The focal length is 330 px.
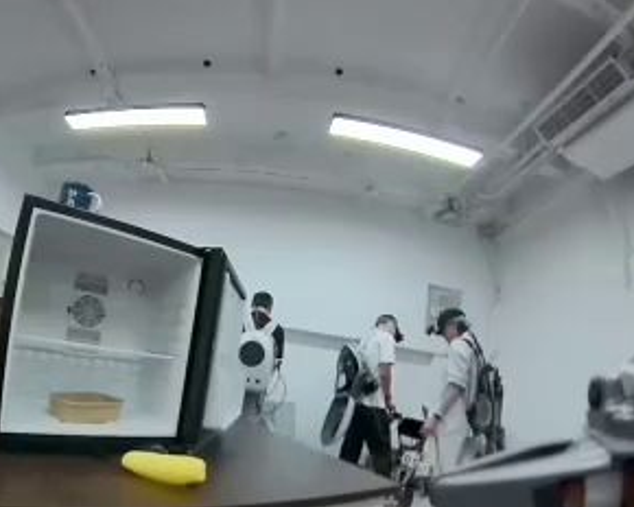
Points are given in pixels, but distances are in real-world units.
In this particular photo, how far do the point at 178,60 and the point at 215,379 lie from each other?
310.6 cm

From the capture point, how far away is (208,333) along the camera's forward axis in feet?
2.298

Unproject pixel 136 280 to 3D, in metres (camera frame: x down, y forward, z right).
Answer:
(0.054, 0.819, -0.479)

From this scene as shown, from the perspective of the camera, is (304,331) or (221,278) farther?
(304,331)

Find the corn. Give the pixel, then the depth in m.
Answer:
(169, 464), 0.457 m

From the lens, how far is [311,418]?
137.53 inches

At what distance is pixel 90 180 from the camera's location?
151.82 inches

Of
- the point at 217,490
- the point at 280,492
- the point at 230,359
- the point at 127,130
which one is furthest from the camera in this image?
the point at 127,130

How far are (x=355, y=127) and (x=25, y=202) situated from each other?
2657 mm

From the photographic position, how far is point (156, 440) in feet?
1.899

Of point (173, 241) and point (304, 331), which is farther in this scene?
point (304, 331)

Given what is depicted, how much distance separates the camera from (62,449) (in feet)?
1.420

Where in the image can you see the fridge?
[103,352]

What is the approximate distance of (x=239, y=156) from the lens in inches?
158.73

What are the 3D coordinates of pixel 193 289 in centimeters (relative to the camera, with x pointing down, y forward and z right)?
(7.5, 73.5, -27.8)

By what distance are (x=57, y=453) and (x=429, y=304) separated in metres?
4.340

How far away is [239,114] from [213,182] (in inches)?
42.00

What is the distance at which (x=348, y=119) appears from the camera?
2.776 metres

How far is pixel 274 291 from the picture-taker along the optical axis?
3.924 metres
